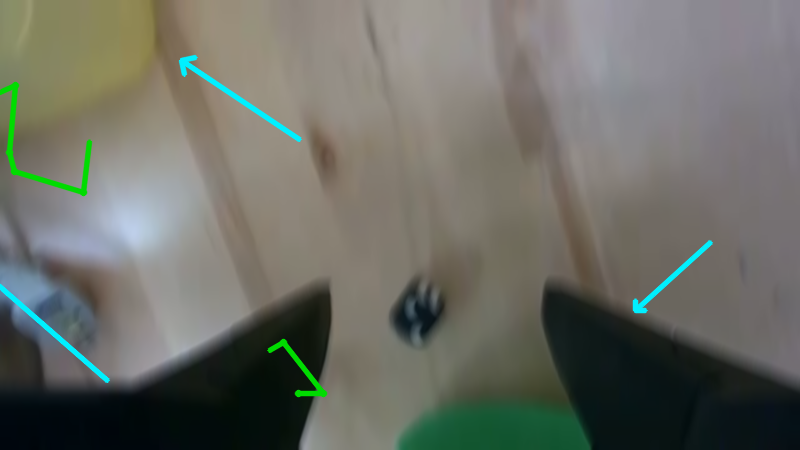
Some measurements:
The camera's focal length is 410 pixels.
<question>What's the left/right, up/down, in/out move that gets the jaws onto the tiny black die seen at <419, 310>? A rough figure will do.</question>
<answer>left: 1 centimetre, down: 1 centimetre and forward: 1 centimetre</answer>
